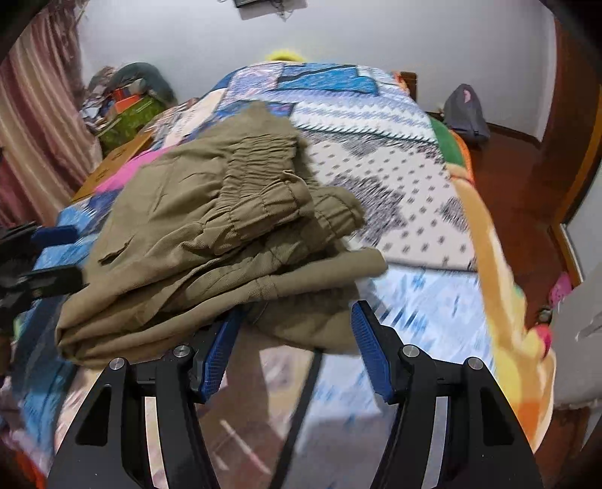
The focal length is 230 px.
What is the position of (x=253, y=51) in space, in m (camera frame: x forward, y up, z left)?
(1.080, 1.281, 0.266)

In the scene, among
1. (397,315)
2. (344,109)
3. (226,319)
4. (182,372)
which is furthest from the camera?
(344,109)

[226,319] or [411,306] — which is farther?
[411,306]

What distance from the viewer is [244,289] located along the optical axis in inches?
4.17

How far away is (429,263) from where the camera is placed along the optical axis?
16.9cm

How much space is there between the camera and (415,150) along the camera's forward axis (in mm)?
258

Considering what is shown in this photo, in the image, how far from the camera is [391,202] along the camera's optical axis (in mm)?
218

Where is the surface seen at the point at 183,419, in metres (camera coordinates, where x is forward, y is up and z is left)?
(0.044, -0.045, 0.029)

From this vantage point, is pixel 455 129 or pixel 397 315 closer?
pixel 397 315

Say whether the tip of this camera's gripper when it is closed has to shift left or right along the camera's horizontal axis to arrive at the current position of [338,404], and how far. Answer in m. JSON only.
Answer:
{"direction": "right", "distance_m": 0.024}

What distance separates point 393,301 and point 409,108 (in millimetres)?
336

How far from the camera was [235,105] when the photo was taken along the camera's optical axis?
341 millimetres

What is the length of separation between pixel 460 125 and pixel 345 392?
148.1 cm

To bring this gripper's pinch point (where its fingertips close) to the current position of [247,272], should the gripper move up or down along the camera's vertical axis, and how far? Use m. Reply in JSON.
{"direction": "up", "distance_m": 0.026}

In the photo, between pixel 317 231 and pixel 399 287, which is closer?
pixel 317 231

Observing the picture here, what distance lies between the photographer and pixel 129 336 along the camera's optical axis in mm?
97

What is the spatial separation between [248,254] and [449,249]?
0.170 meters

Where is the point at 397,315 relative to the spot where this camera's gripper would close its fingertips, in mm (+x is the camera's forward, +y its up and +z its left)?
(17, -9, -71)

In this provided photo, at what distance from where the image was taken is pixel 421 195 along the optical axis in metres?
0.216

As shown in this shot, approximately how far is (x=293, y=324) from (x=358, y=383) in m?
0.054

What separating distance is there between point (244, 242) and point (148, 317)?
0.065 metres

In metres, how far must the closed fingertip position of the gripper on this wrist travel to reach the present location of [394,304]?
0.074

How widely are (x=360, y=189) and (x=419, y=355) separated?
0.200 metres

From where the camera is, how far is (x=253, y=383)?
0.369 ft

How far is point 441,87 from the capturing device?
1029 mm

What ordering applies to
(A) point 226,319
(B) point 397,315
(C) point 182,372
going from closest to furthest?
1. (C) point 182,372
2. (A) point 226,319
3. (B) point 397,315

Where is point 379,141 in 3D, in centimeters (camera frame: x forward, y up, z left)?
(27.9, 14.7, -11.6)
